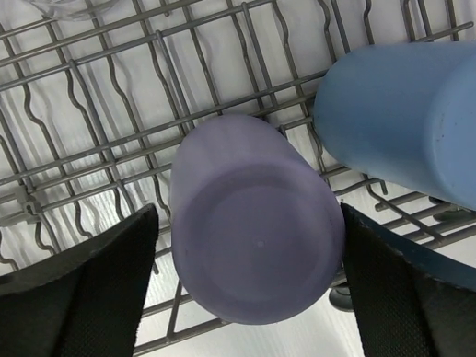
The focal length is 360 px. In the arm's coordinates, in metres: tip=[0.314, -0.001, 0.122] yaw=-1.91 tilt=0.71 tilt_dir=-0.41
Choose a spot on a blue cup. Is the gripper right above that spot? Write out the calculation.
Blue cup: at (443, 120)
Where the gripper would land: (245, 213)
Error right in the picture ~ 0.065 m
Error up in the picture ~ 0.039 m
Picture right, in the arm's axes = (cos(yaw), sin(yaw)) = (cos(-1.91), sin(-1.91)) = (-0.333, -0.943)
Picture up, in the arm's axes = (-sin(yaw), cos(yaw)) = (0.943, -0.333)
Move = error right * picture right + error up * picture up = 0.065 * (-0.333, -0.943) + 0.039 * (0.943, -0.333) = (0.015, -0.074) m
Goal = tip + move = (0.314, -0.001) + (0.015, -0.074) = (0.329, -0.075) m
Distance to move = sqrt(0.015**2 + (-0.074)**2) = 0.076 m
Lined up (within 0.02 m)? 0.076 >= 0.02, so no
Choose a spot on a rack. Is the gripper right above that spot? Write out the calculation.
Rack: at (130, 162)
Where the gripper would land: (245, 213)
Error right in the picture ~ -0.074 m
Error up in the picture ~ 0.006 m
Picture right, in the arm's axes = (cos(yaw), sin(yaw)) = (cos(-1.91), sin(-1.91)) = (-0.333, -0.943)
Picture up, in the arm's axes = (-sin(yaw), cos(yaw)) = (0.943, -0.333)
Move = error right * picture right + error up * picture up = -0.074 * (-0.333, -0.943) + 0.006 * (0.943, -0.333) = (0.030, 0.068) m
Goal = tip + move = (0.314, -0.001) + (0.030, 0.068) = (0.344, 0.067) m
Distance to move = sqrt(0.030**2 + 0.068**2) = 0.074 m
Lined up (within 0.02 m)? 0.074 >= 0.02, so no
